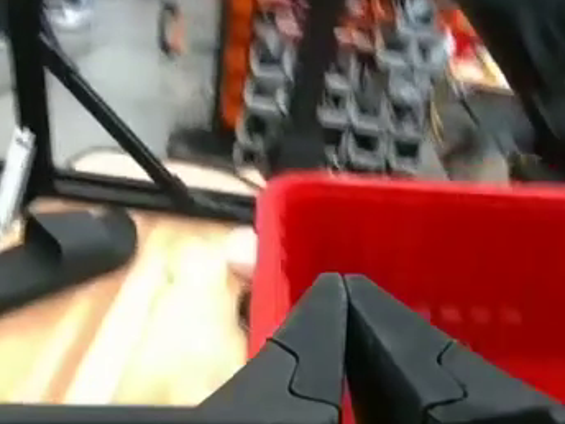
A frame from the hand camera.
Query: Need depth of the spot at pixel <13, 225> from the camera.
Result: 71.9cm.
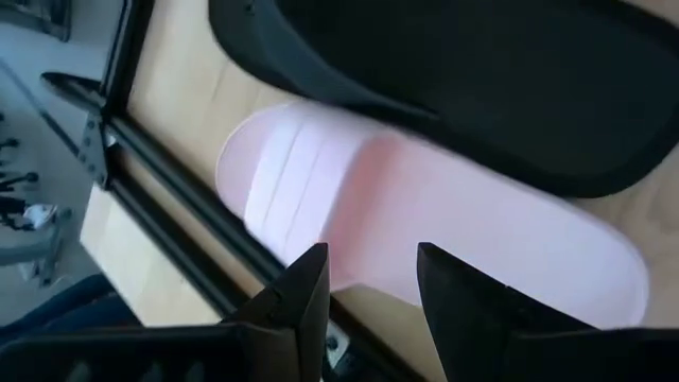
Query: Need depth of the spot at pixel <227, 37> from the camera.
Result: 24.9cm.
